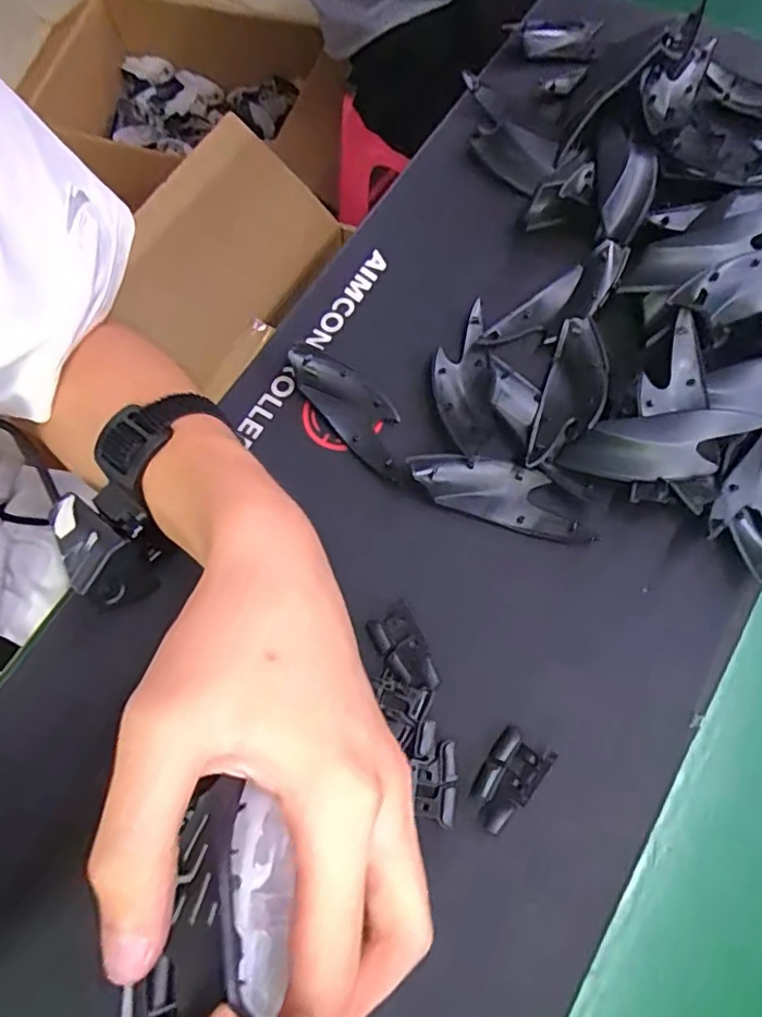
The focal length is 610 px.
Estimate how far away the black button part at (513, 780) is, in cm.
27.0
